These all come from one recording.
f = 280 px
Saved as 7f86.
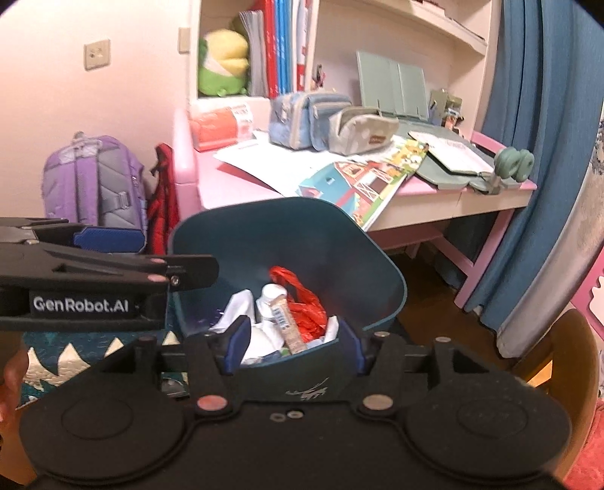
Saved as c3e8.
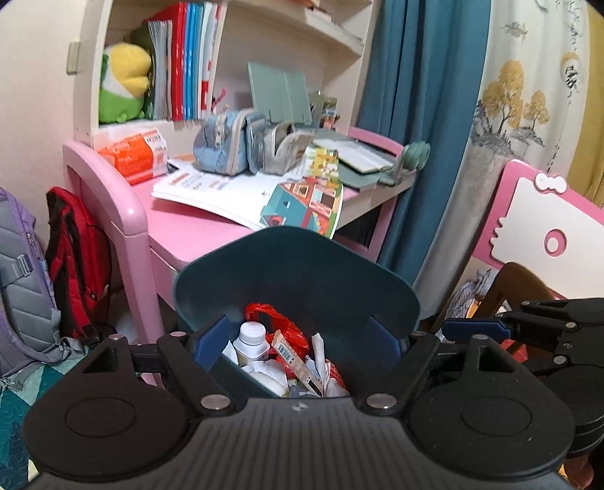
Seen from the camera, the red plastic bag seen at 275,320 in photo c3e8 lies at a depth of 427 mm.
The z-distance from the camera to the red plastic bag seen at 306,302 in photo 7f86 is 459 mm.
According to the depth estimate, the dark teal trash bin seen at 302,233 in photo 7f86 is 406 mm from the camera.
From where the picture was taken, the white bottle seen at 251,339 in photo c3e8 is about 400 mm away.
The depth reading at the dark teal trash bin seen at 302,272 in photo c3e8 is 409 mm.
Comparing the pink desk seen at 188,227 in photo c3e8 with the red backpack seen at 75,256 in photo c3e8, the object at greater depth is the red backpack.
